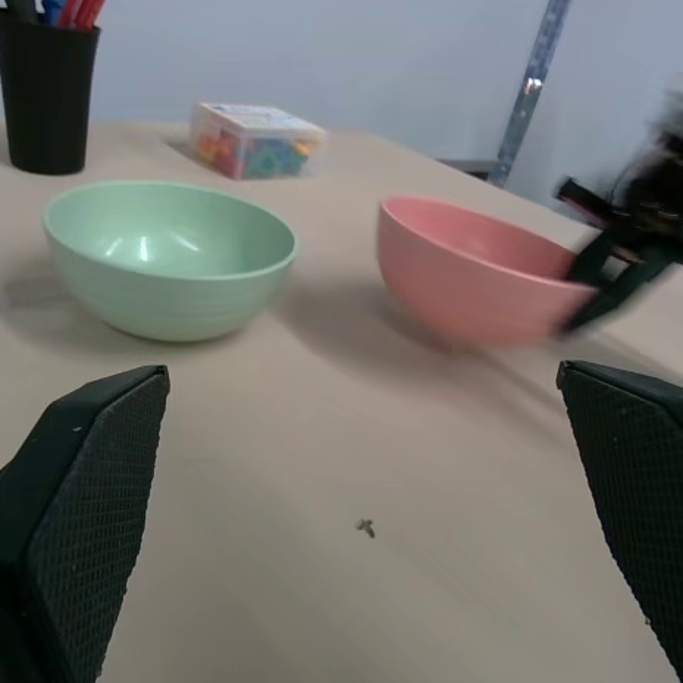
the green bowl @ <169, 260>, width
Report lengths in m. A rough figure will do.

roughly 0.11 metres

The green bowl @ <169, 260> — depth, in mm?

357 millimetres, roughly.

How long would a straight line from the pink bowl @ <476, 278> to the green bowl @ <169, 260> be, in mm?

Somewhere around 184 millimetres.

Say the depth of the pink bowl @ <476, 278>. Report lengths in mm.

Close to 289 millimetres.

